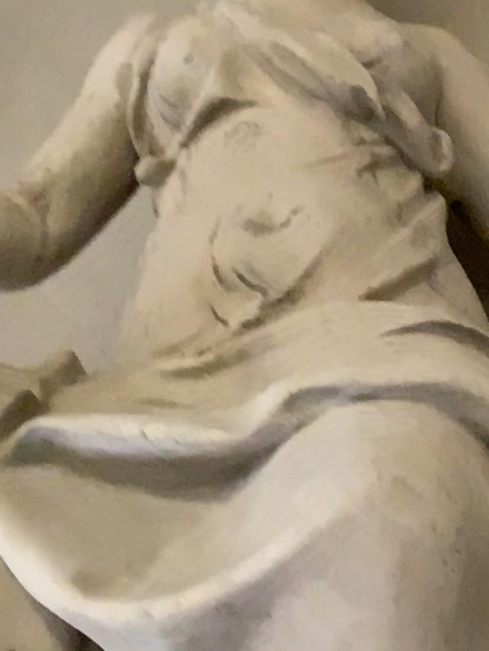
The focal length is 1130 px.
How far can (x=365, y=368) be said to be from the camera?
136 centimetres

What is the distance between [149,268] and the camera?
2.08 meters

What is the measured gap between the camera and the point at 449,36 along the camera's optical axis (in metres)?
2.92

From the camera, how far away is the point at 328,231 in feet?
6.32

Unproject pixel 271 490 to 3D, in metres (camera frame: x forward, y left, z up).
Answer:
(1.18, -0.03, -0.17)

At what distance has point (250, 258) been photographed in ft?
6.26

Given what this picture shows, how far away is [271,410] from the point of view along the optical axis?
1272mm

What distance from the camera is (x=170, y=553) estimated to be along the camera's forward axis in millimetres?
1230

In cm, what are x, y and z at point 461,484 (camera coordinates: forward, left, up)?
(117, -23, -17)

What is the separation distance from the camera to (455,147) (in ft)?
7.48

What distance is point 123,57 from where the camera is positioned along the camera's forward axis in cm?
242

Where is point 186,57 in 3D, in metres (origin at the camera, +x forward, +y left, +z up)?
(2.23, 0.11, 0.52)
